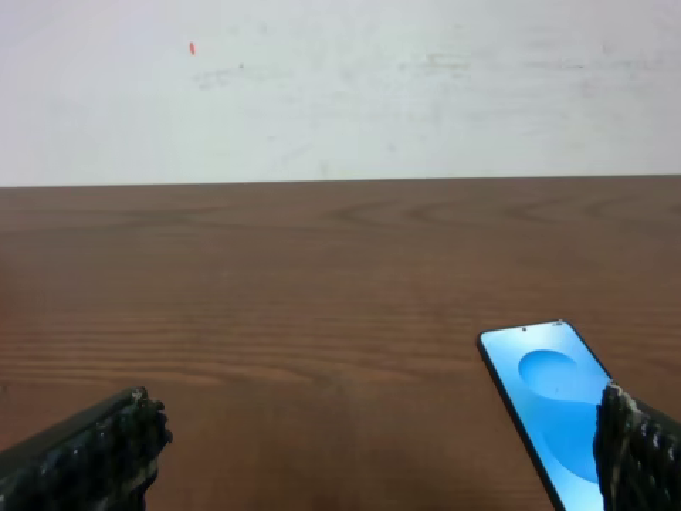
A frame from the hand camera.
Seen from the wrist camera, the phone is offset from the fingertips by 11.1 cm right.
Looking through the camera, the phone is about 31.0 cm away.
